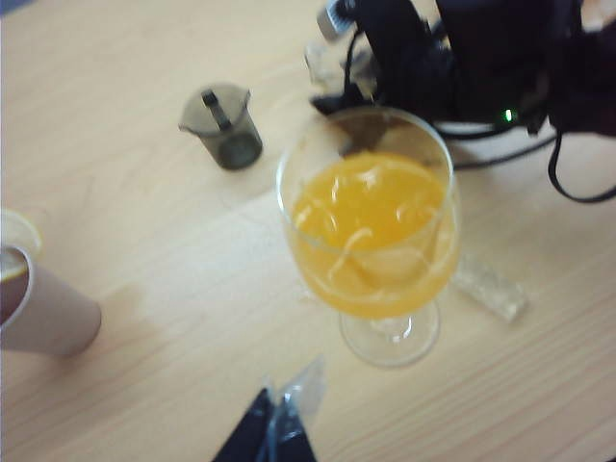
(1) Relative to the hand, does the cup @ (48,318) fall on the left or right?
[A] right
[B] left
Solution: [B]
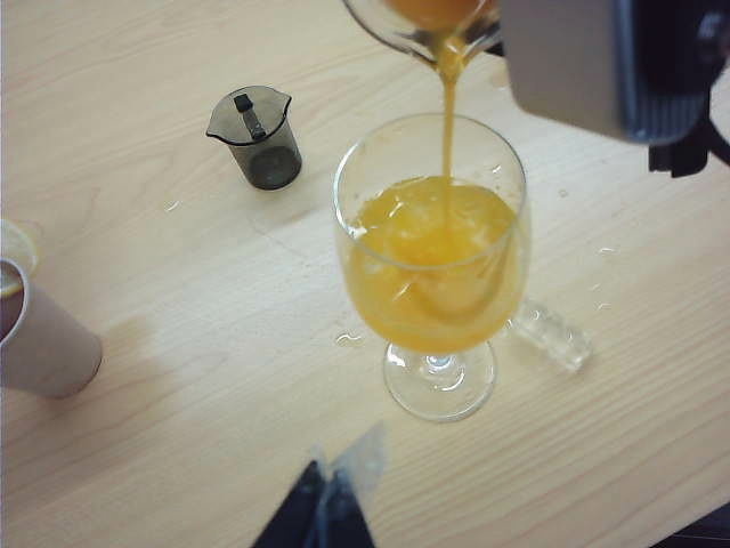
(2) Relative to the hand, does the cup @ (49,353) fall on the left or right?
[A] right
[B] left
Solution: [B]
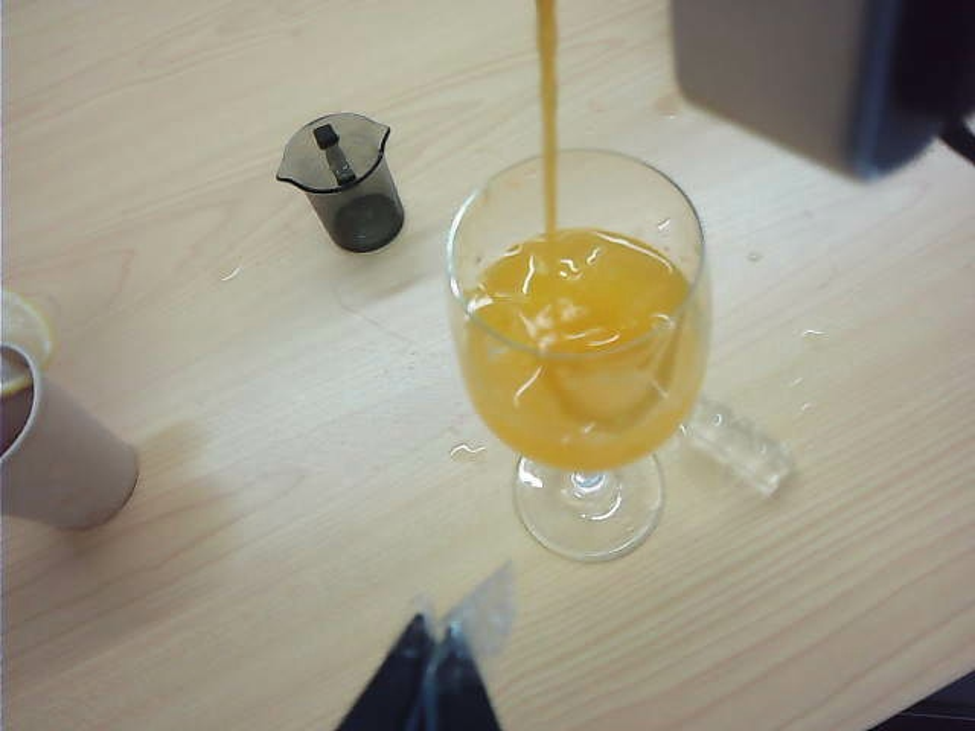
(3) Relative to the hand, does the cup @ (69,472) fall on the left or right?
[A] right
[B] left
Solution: [B]
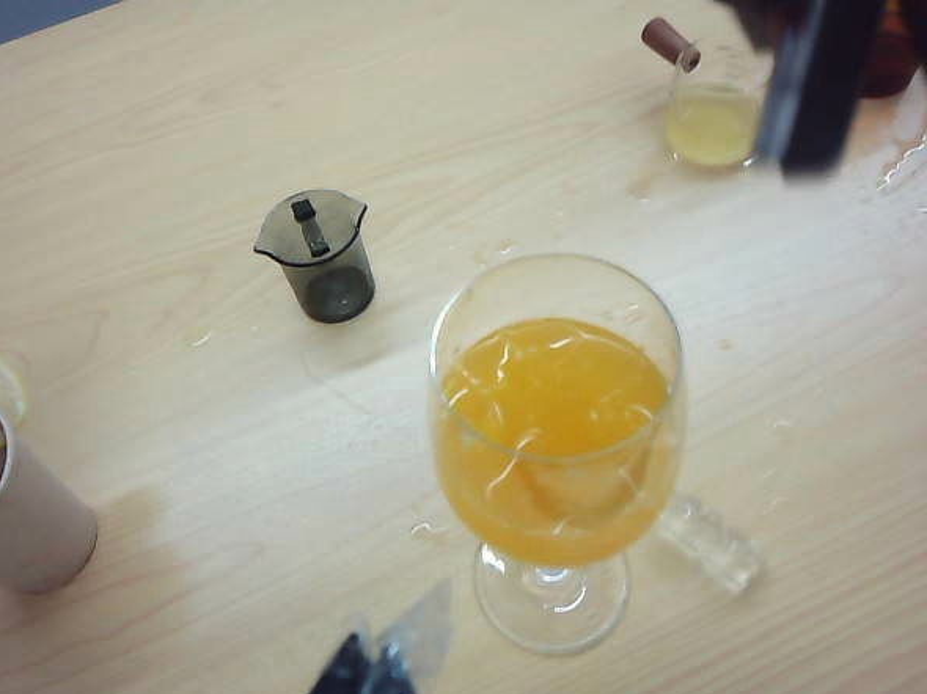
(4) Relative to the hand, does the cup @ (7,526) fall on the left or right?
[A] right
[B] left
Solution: [B]
